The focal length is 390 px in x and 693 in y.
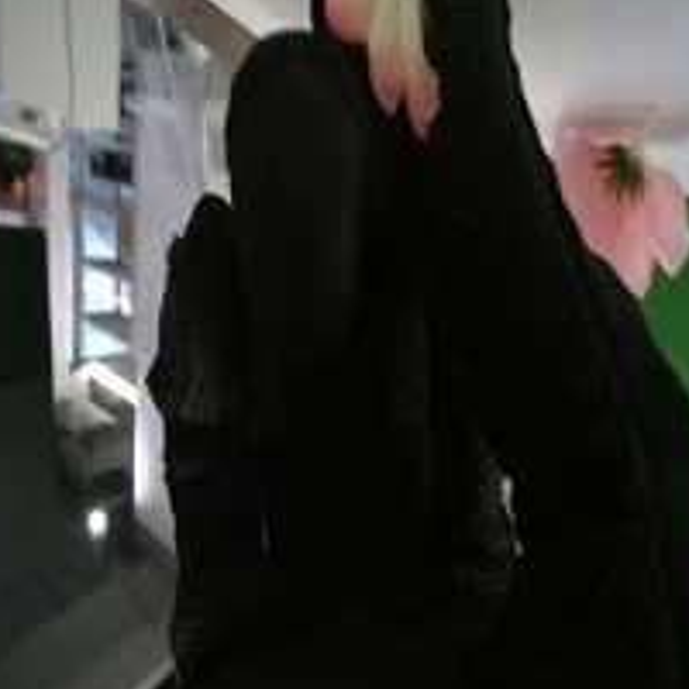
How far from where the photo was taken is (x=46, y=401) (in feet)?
2.456

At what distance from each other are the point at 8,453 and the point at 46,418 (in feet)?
0.226

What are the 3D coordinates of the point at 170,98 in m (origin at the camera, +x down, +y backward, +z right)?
(-1.060, -2.961, -1.330)

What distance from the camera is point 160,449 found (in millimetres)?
3428

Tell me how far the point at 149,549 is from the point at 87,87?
2503 millimetres

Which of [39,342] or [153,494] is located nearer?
[39,342]

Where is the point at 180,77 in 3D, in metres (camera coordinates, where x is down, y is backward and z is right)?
(-1.103, -2.843, -1.201)

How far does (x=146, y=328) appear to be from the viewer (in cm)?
340.1

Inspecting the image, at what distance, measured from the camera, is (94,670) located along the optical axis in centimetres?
270.9

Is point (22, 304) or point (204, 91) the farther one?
point (204, 91)

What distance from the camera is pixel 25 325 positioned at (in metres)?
0.704

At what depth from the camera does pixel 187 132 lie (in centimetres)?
284.6

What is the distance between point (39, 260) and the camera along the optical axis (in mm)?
726

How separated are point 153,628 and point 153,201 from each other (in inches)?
76.61

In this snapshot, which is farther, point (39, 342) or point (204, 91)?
point (204, 91)

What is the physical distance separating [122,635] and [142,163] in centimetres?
213.7

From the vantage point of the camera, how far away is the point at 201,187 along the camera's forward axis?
9.376ft
